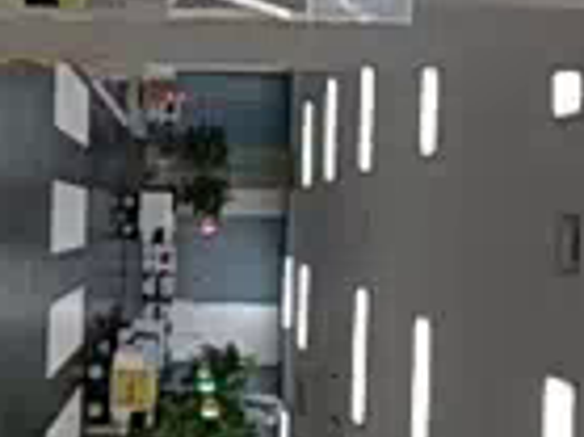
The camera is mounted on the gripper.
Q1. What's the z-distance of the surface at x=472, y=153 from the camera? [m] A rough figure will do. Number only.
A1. 5.7

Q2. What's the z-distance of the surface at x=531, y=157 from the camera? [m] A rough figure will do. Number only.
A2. 4.7

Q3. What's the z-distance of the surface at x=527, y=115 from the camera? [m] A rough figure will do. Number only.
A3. 4.8

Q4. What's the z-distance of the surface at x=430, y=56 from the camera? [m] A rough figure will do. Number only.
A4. 2.7

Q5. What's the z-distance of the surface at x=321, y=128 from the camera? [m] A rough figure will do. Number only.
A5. 10.0

